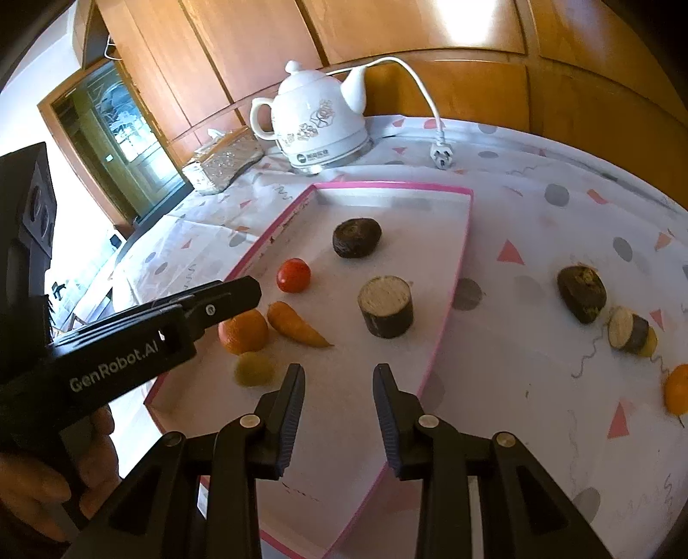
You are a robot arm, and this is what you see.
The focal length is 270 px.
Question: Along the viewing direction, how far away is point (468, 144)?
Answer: 32.1 cm

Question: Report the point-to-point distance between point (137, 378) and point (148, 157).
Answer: 427.7 cm

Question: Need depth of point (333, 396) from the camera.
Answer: 16.2 cm

